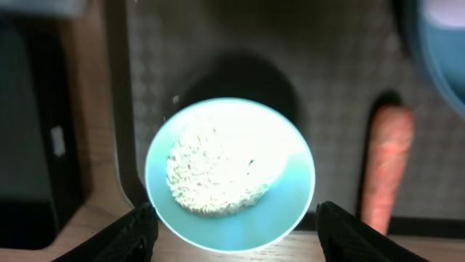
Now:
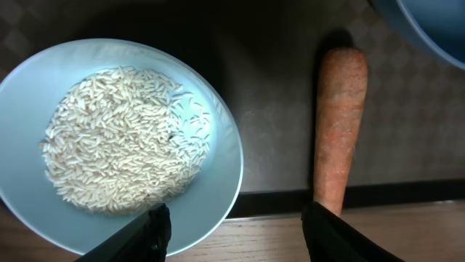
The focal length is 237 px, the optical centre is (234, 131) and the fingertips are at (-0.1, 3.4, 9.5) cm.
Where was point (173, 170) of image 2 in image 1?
[249, 187]
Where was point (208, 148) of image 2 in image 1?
[278, 172]
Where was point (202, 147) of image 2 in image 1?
[273, 171]
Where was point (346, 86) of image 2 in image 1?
[396, 135]
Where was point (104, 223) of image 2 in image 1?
[197, 221]
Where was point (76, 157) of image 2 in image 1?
[187, 171]
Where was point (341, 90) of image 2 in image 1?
[392, 138]
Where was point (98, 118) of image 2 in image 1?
[204, 144]
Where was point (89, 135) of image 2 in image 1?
[197, 155]
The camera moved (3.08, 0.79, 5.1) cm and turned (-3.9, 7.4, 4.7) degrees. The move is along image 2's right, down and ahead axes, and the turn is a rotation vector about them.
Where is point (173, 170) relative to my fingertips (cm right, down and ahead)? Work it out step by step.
Match in image 1: (249, 187)
Lens distortion: small
With the camera's turn undone = (249, 187) rotated by (3.9, -7.4, -4.7) degrees = (222, 170)
Shift in x = 222 − 173 = 49 px
Pixels from centre = 222 − 234 = -12 px
Depth = (focal length × move right − pixels from centre × move ahead) / shift = (237 × 3.08 − (-12) × 5.1) / 49 = (729.96 − (-61.2)) / 49 = 791.16 / 49 = 16.1 cm
Right of the camera = (x − centre x) × depth / focal length = (173 − 234) × 16.1 / 237 = -4.1 cm
Down from the camera = (y − centre y) × depth / focal length = (170 − 131) × 16.1 / 237 = 2.6 cm
Offset = (right, down, depth) − fingertips = (-4.1, 2.6, 16.1) − (-0.1, 3.4, 9.5) = (-4.0, -0.8, 6.6) cm
Between the fingers? no
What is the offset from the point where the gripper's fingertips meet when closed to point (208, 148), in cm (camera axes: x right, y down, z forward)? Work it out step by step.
Match in image 1: (278, 172)
Lens distortion: small
With the camera's turn undone = (278, 172) rotated by (3.9, -7.4, -4.7) degrees = (249, 153)
Shift in x = 249 − 208 = 41 px
Pixels from centre = 249 − 234 = 15 px
Depth = (focal length × move right − pixels from centre × move ahead) / shift = (237 × 3.08 − 15 × 5.1) / 41 = (729.96 − 76.5) / 41 = 653.46 / 41 = 15.9 cm
Right of the camera = (x − centre x) × depth / focal length = (208 − 234) × 15.9 / 237 = -1.7 cm
Down from the camera = (y − centre y) × depth / focal length = (148 − 131) × 15.9 / 237 = 1.1 cm
Offset = (right, down, depth) − fingertips = (-1.7, 1.1, 15.9) − (-0.1, 3.4, 9.5) = (-1.6, -2.3, 6.4) cm
Between the fingers? no
